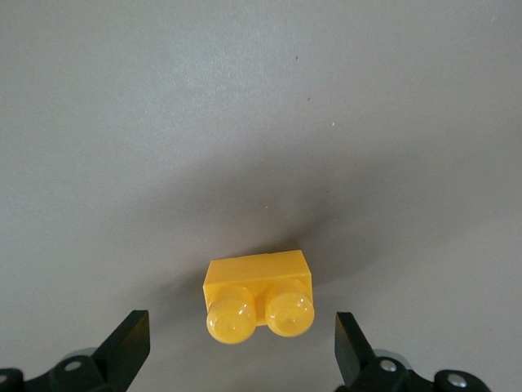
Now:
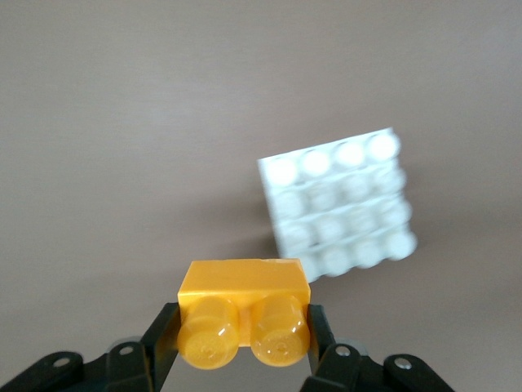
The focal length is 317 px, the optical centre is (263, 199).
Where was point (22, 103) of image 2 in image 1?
out of view
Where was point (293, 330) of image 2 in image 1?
moved
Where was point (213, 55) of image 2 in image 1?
out of view
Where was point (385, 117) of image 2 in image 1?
out of view
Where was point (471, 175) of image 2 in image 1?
out of view
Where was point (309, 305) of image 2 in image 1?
on the gripper
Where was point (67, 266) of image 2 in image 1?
[339, 130]
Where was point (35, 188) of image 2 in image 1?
[278, 12]
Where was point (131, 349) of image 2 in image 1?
on the gripper
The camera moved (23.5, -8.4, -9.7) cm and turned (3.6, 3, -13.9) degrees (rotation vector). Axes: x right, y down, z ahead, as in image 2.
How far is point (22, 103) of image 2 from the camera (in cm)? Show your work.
In image 1: out of view, so can't triangulate
Estimated depth ~ 27.8 cm
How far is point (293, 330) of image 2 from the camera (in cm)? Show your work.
In image 1: it moved, so can't triangulate
Estimated depth ~ 13.0 cm
